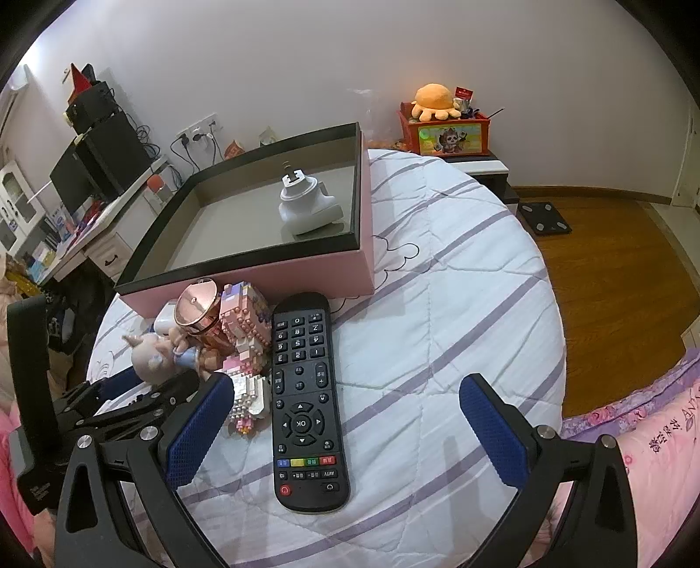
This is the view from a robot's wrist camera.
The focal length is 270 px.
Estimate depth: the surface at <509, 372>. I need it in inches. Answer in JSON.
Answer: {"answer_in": 5.6}
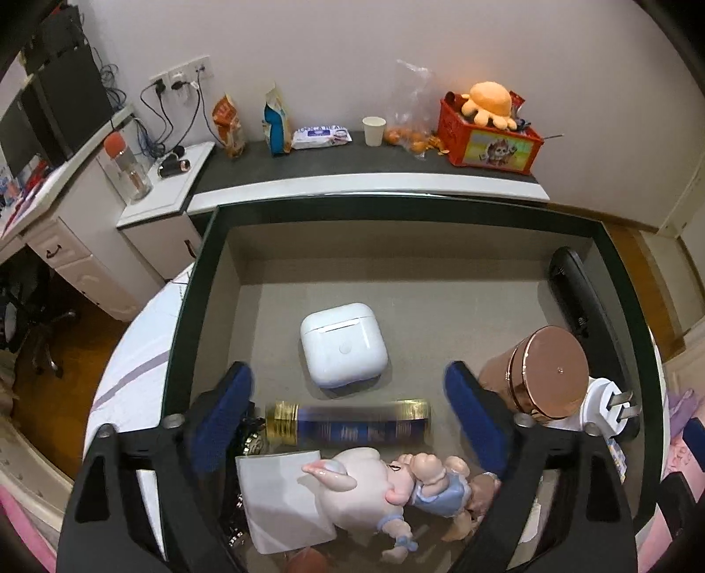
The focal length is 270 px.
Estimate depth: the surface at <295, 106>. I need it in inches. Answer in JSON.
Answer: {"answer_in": 30.6}
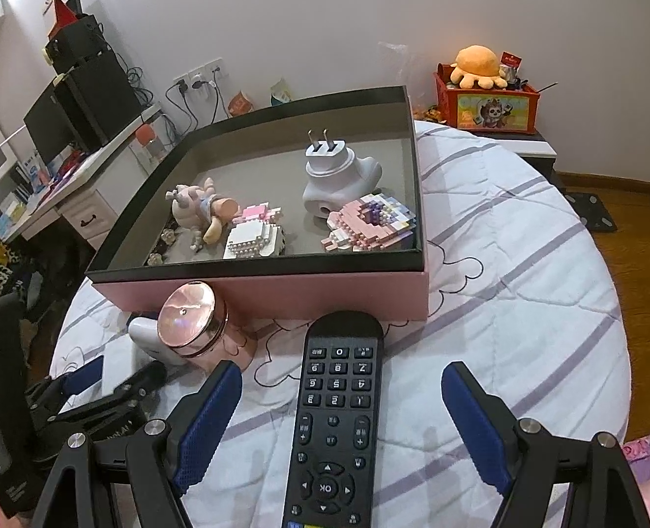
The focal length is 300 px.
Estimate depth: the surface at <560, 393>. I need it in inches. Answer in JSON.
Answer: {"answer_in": 4.6}
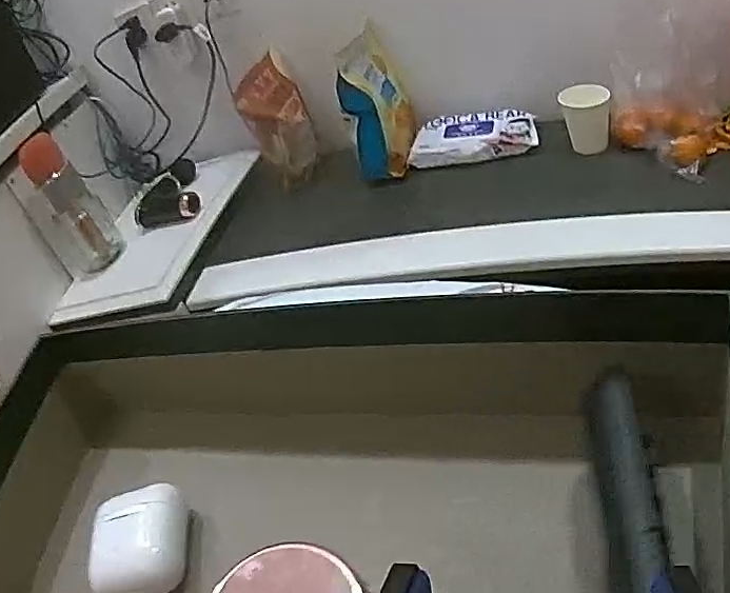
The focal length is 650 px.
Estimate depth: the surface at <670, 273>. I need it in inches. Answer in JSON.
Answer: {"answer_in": 28.2}
